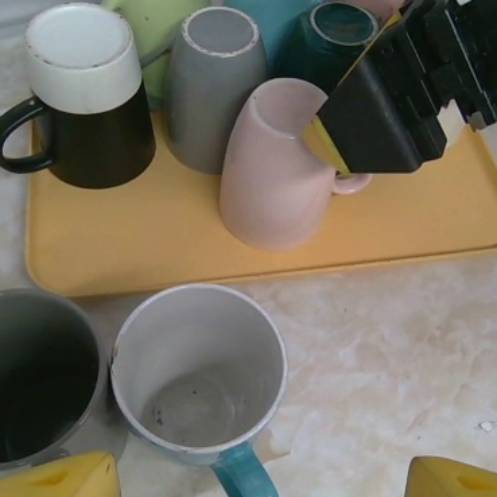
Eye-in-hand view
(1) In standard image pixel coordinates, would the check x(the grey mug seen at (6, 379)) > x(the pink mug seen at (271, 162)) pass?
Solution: No.
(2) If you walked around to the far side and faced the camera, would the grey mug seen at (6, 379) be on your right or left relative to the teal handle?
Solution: Right.
